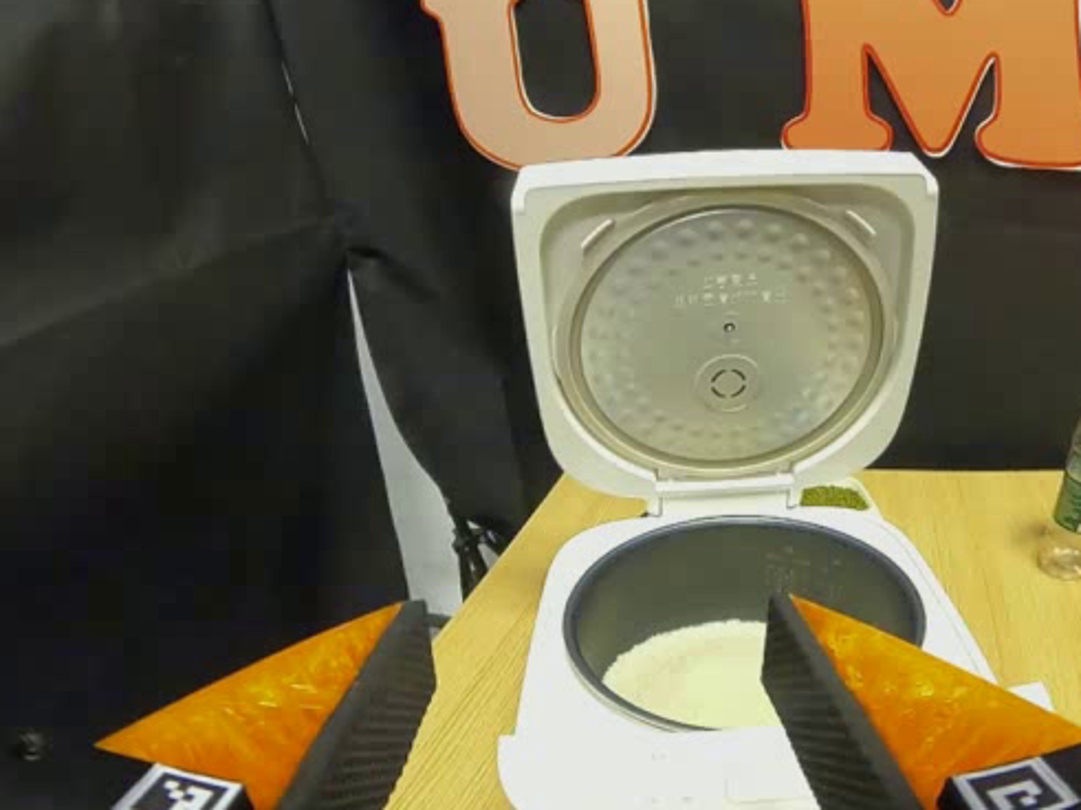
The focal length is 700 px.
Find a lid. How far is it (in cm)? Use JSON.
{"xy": [723, 263], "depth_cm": 39.1}
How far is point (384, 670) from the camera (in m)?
0.114
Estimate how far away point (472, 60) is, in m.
0.839
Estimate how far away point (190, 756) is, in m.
0.075
